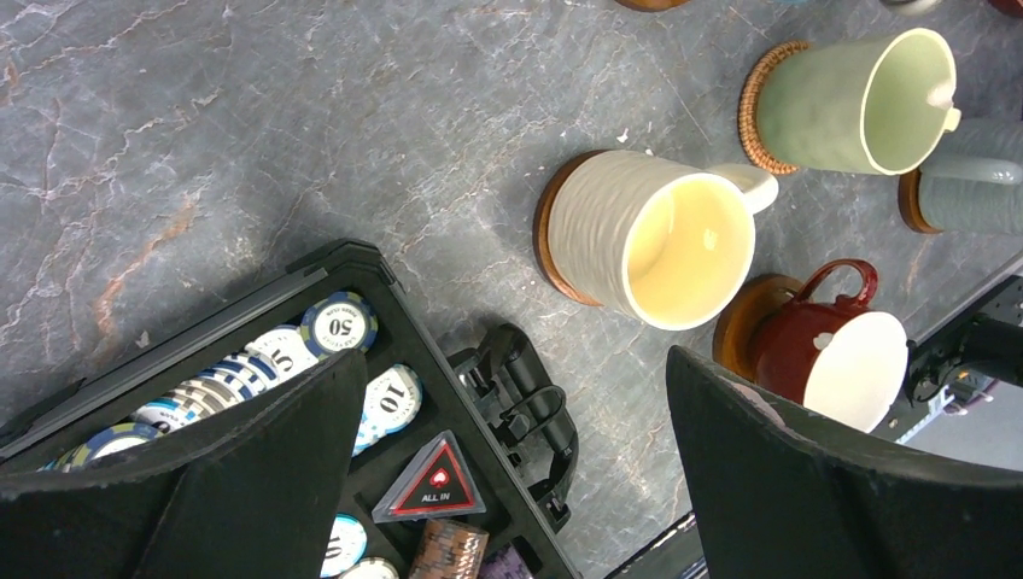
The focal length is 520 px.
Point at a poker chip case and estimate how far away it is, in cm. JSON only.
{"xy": [346, 265], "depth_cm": 26.1}
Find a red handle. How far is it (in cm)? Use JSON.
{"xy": [811, 286], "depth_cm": 41.9}
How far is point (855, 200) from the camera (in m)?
0.471
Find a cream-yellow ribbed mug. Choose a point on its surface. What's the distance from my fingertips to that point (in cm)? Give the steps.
Where the fingertips would meet: pixel (512, 356), depth ≈ 14.9 cm
Cream-yellow ribbed mug: pixel (670, 278), depth ≈ 34.3 cm
Forward = object depth − fingertip depth = 34.3 − 14.9 = 19.4 cm
Right of the fingertips ≈ 10.1 cm
Down from the fingertips ≈ -2.7 cm
Distance = √(forward² + right² + down²) = √(19.4² + 10.1² + (-2.7)²) = 22.0 cm
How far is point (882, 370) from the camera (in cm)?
40.1
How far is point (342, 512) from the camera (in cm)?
29.3
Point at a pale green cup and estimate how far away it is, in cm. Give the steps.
Pixel: (858, 115)
Edge pixels: (845, 42), (870, 172)
Size in pixels = √((870 − 845)² + (172 − 42)²) = 132 px
True size ≈ 8.6 cm
Distance = focal length × true size ÷ size in pixels = 520 × 8.6 ÷ 132 = 33.9 cm
